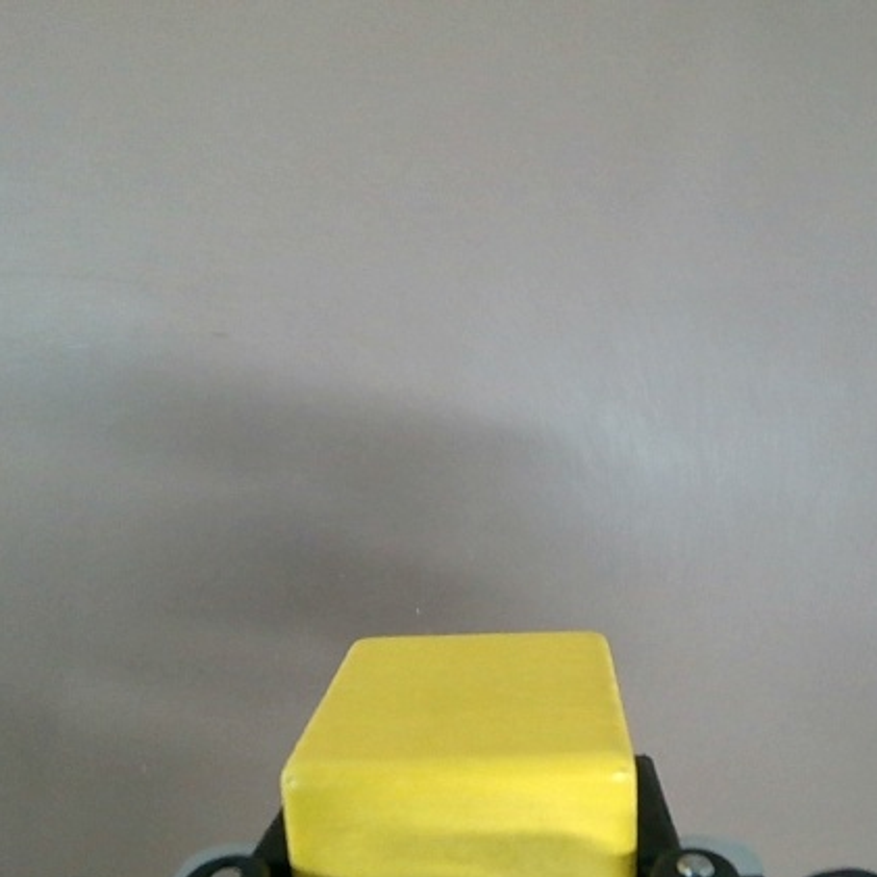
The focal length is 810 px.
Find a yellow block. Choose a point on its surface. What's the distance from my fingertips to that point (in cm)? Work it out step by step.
Where the fingertips would meet: at (481, 796), depth ≈ 16.4 cm
Yellow block: at (461, 765), depth ≈ 11.9 cm
Forward = object depth − fingertip depth = 11.9 − 16.4 = -4.5 cm
Right of the fingertips ≈ 0.0 cm
Down from the fingertips ≈ -2.1 cm
Distance = √(forward² + right² + down²) = √((-4.5)² + 0.0² + (-2.1)²) = 5.0 cm
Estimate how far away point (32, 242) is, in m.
0.367
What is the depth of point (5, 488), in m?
0.376
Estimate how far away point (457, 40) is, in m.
0.365
